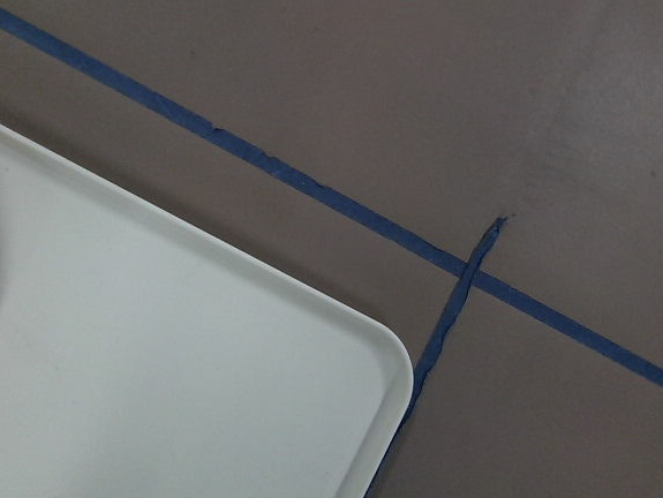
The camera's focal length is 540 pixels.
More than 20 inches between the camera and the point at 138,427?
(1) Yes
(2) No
2
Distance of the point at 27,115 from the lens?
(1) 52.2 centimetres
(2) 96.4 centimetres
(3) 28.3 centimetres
3
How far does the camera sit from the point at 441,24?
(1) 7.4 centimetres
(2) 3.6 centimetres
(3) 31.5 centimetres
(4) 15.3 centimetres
3
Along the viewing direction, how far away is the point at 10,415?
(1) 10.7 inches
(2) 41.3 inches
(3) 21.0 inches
1
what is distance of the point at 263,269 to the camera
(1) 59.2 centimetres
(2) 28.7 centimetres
2
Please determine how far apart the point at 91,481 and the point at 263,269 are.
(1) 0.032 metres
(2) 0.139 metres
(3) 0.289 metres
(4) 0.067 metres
2
